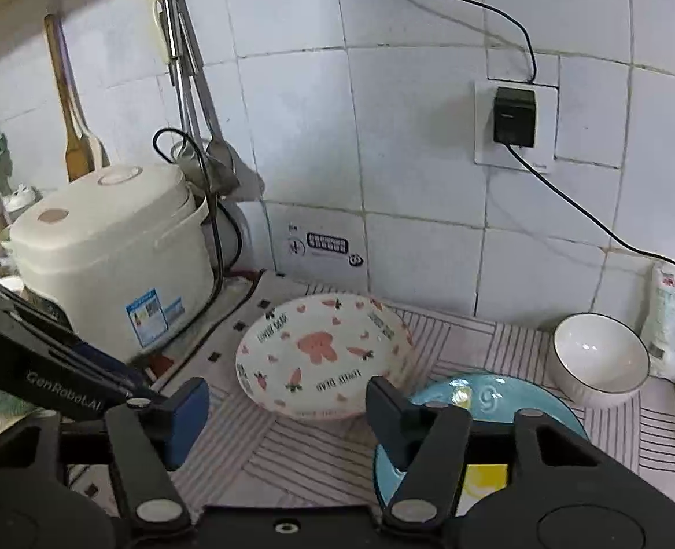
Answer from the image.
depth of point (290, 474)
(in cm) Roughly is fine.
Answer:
36
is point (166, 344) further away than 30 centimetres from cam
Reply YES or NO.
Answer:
YES.
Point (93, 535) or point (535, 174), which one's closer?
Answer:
point (93, 535)
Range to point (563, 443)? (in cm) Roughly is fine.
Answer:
8
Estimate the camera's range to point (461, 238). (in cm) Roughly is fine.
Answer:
46
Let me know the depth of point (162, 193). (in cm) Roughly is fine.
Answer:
45
